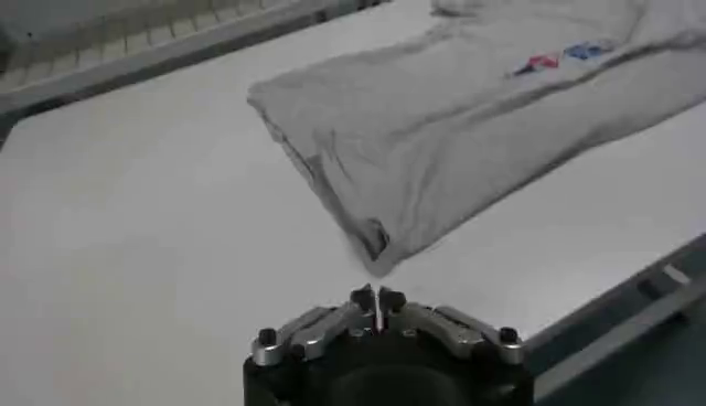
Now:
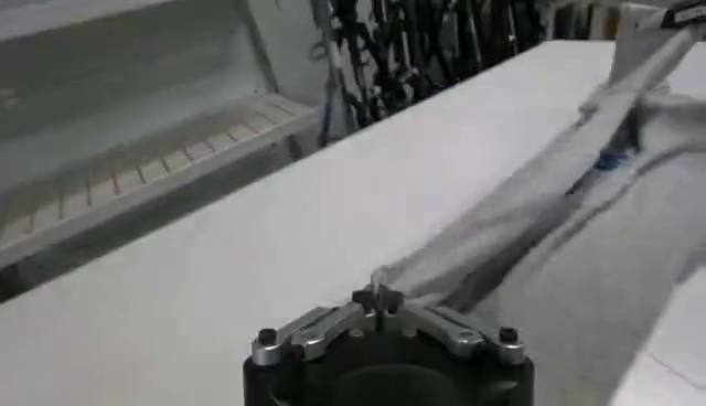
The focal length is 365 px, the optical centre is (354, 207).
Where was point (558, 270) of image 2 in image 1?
[490, 131]
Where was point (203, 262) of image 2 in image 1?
[210, 97]
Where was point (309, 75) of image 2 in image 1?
out of view
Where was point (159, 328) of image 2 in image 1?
[169, 137]
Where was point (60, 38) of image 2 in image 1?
out of view
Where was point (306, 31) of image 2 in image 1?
out of view
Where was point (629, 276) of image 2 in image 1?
[544, 141]
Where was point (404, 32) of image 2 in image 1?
out of view
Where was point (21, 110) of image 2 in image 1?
out of view
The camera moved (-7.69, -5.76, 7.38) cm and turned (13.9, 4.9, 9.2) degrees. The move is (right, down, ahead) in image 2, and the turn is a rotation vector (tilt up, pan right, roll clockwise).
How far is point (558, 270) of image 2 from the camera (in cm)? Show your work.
Match in image 1: (490, 131)
Lens distortion: small
With the camera's turn undone = (490, 131) rotated by (-13.9, -4.9, -9.2) degrees = (446, 204)
Shift in x = 446 − 558 = -112 px
Pixels from centre = 446 − 354 = 92 px
Depth = (focal length × move right − pixels from centre × move ahead) / shift = (365 × (-7.69) − 92 × 7.38) / (-112) = (-2806.85 − 678.96) / (-112) = -3485.81 / (-112) = 31.1 cm
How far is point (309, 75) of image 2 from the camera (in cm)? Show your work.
Match in image 1: out of view, so can't triangulate
Depth by eye ≈ 130.4 cm
